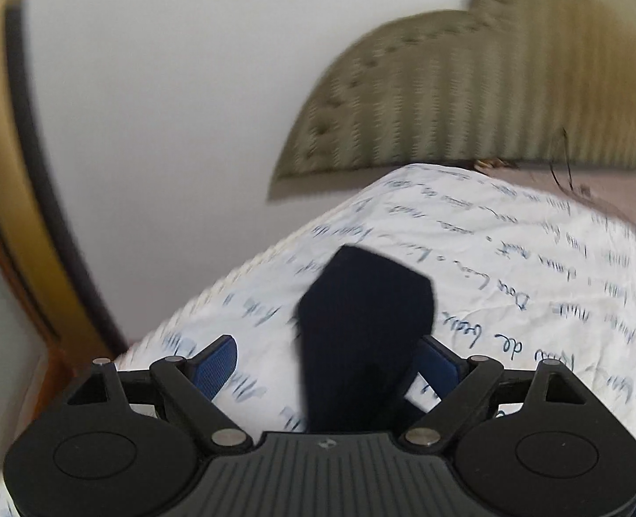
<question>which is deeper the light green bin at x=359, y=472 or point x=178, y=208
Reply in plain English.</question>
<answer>I don't see any light green bin in this image.</answer>
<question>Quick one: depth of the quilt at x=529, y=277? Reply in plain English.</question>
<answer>Roughly 26.1 cm from the viewpoint.</answer>
